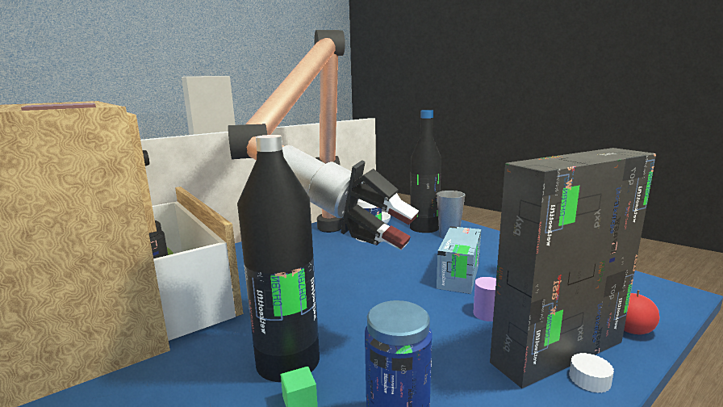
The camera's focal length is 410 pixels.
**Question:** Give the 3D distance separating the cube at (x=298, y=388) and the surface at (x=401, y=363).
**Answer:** 14.3 centimetres

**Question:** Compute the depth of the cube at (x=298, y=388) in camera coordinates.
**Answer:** 46.9 centimetres

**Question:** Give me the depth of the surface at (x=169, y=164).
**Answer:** 97.4 centimetres

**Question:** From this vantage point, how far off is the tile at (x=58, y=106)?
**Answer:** 48.3 centimetres

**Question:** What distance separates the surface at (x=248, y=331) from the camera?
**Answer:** 63.9 centimetres

